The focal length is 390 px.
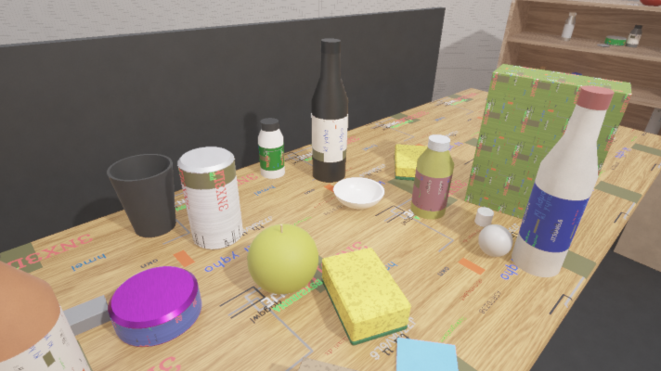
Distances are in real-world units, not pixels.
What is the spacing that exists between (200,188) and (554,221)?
416 mm

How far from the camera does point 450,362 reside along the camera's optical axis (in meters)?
0.376

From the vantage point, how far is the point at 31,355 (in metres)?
0.273

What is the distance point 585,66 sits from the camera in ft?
6.567

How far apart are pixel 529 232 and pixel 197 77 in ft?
2.050

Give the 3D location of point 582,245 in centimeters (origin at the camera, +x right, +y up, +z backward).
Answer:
(35.6, -8.4, -53.8)

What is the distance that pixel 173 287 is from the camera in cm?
41.6

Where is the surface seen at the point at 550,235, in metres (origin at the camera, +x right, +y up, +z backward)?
(0.260, -0.058, -0.451)

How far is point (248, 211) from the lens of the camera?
1.975 ft

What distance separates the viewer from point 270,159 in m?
0.672

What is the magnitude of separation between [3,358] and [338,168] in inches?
19.21

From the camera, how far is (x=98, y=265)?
495 millimetres

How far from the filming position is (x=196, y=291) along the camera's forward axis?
41.5cm

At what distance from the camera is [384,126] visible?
2.997ft

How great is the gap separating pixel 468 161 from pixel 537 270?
1.052ft

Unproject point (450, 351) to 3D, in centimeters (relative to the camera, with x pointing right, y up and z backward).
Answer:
(12.0, -16.5, -38.6)
